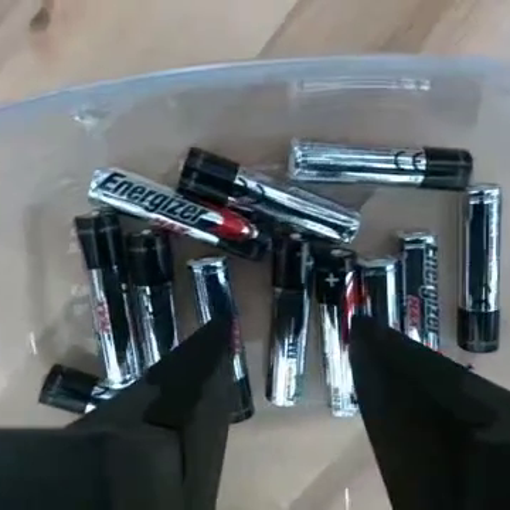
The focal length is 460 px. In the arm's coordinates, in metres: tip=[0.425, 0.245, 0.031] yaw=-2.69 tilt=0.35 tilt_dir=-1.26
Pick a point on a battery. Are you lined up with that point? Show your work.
Battery: pixel (418, 167)
Going straight down, the gripper lands at: (289, 331)
Offset right in the image: about 0.033 m
Offset up in the image: about 0.042 m
Image right, in the arm's axes = (cos(yaw), sin(yaw)) = (cos(-2.69), sin(-2.69)) = (-0.900, -0.436)
Image up, in the arm's axes = (-sin(yaw), cos(yaw)) = (0.436, -0.900)
Move = offset right * image right + offset up * image up = 0.033 * (-0.900, -0.436) + 0.042 * (0.436, -0.900) = (-0.011, -0.052) m
Target = tip + move = (0.425, 0.245) + (-0.011, -0.052) = (0.414, 0.193) m
Distance to move = sqrt((-0.011)^2 + (-0.052)^2) = 0.053 m
Lined up (within 0.02 m)? 0.053 >= 0.02, so no
